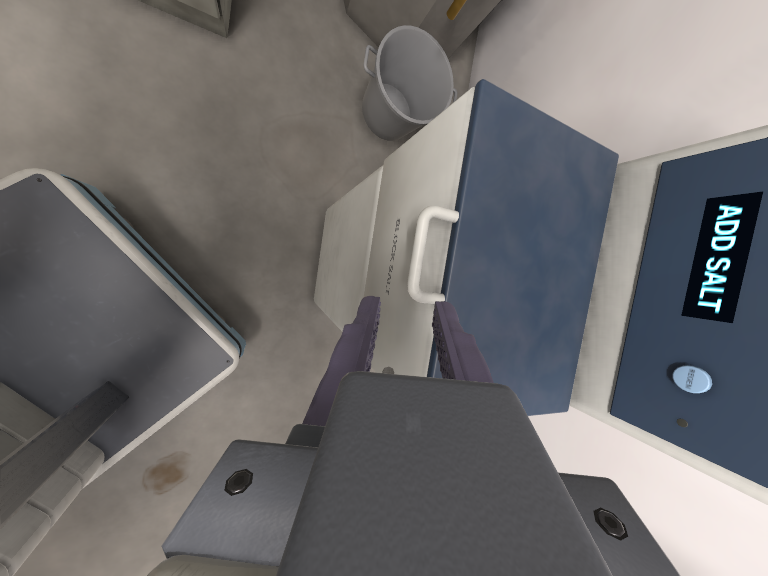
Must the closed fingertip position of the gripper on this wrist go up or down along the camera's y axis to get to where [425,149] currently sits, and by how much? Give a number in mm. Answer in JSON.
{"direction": "up", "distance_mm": 183}

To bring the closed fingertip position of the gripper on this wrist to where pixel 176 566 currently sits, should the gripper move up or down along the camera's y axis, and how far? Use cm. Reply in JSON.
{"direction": "down", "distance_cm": 2.6}

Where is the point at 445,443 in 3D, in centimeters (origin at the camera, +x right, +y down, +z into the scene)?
(0.8, 2.1, 3.6)

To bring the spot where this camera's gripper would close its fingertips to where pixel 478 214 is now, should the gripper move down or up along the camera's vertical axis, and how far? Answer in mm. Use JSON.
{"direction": "up", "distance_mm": 85}

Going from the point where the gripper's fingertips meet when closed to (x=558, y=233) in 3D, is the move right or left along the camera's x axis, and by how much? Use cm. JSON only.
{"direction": "right", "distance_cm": 18.5}

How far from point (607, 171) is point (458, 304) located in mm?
263

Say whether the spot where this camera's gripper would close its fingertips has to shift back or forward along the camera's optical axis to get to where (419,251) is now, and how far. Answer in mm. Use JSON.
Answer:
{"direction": "forward", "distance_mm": 75}

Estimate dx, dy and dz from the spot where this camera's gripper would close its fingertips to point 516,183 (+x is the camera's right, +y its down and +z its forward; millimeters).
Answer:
(121, -121, 109)

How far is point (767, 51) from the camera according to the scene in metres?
0.415

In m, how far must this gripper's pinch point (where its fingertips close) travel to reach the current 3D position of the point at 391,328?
0.193

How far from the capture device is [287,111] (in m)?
0.858

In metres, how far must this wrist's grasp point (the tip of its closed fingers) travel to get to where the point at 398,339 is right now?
0.174

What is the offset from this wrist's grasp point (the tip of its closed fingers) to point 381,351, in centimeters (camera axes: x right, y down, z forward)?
(-1.7, 7.4, 20.9)

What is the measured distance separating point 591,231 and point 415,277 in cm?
24.9

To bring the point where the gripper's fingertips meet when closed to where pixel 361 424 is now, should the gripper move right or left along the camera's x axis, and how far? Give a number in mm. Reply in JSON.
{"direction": "left", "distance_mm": 17}

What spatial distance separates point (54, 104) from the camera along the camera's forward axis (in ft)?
2.167

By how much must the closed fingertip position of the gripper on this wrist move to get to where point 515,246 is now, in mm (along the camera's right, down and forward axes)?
(125, -58, 118)

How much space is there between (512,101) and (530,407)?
33.3cm

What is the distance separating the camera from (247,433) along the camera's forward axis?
921mm

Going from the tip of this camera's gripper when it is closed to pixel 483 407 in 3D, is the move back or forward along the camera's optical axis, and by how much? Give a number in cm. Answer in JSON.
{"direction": "back", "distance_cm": 12.5}
